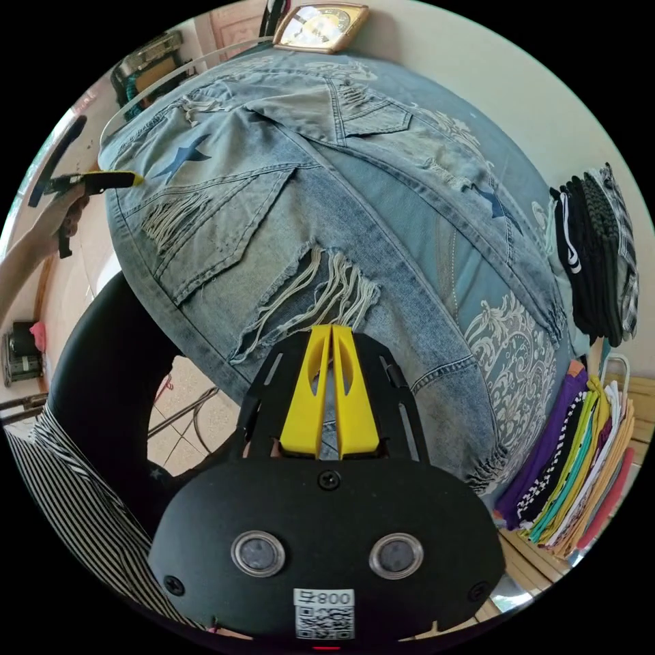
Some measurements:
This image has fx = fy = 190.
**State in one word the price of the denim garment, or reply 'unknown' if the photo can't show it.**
Unknown

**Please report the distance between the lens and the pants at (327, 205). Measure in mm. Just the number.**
209

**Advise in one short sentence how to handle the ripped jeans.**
Grip them by a solid seam or the waistband so the loose threads don't snag.

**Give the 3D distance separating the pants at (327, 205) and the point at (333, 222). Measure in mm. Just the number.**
27

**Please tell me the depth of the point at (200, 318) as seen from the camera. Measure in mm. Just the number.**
194

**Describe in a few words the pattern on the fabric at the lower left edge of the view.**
Black and white stripes

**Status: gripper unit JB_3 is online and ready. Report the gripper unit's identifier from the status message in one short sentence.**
The gripper unit's identifier is JB_3.

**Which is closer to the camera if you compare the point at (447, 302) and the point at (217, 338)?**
point at (217, 338)

